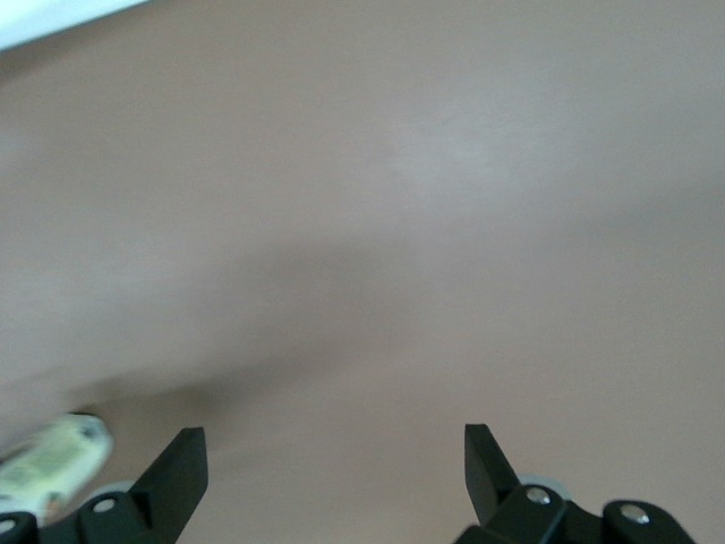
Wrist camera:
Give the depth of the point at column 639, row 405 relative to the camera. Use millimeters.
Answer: Around 487 mm.
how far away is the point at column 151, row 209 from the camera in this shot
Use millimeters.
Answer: About 462 mm from the camera.
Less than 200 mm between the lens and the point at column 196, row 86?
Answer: No.
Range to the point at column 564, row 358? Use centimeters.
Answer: The camera is 48.1 cm from the point at column 564, row 358.
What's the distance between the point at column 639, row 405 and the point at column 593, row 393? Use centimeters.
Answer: My estimate is 5.5 cm.
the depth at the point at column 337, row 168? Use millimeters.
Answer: It's about 456 mm away.
